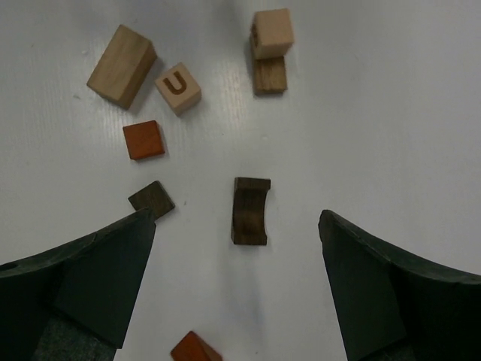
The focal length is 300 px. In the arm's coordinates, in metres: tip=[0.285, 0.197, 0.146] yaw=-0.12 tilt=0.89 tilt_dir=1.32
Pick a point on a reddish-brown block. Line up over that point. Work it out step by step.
Reddish-brown block: pixel (143, 137)
Where the gripper would land: (221, 199)
Error right in the image ≈ -0.069 m
Error up in the image ≈ 0.057 m
Image right, in the arm's axes = (cos(yaw), sin(yaw)) = (cos(-0.12), sin(-0.12)) = (0.993, -0.120)
Image up, in the arm's axes = (-sin(yaw), cos(yaw)) = (0.120, 0.993)
Move = error right · image right + error up · image up = -0.069 · (0.993, -0.120) + 0.057 · (0.120, 0.993) = (-0.062, 0.065) m
Target = tip + move = (0.285, 0.197) + (-0.062, 0.065) = (0.223, 0.262) m
Distance to move = √((-0.062)² + 0.065²) = 0.090 m
Lined up before moving (within 0.02 m)? 0.090 ≥ 0.02, so no
